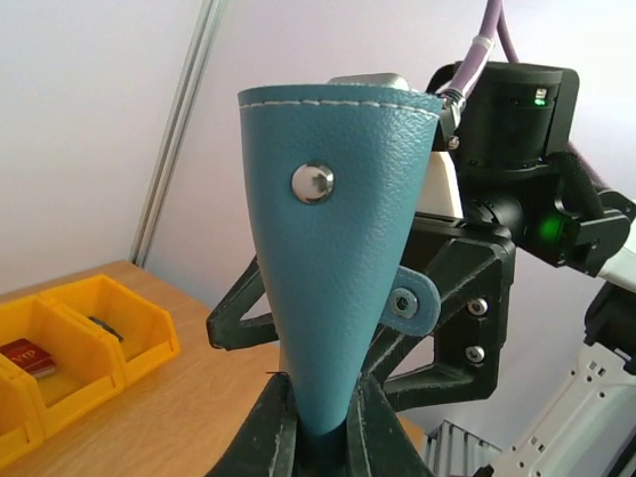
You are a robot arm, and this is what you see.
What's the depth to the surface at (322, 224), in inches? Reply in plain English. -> The surface at (322, 224) sits 2.8 in from the camera.
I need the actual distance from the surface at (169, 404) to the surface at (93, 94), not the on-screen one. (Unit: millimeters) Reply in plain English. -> The Euclidean distance from the surface at (169, 404) to the surface at (93, 94) measures 492 mm.
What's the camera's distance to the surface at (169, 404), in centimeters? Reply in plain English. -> The distance between the lens and the surface at (169, 404) is 63.2 cm.
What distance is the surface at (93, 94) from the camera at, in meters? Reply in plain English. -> Along the camera's viewing axis, the surface at (93, 94) is 0.703 m out.
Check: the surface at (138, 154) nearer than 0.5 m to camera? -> No.
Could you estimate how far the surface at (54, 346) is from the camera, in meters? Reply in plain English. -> From the lens, the surface at (54, 346) is about 0.607 m away.
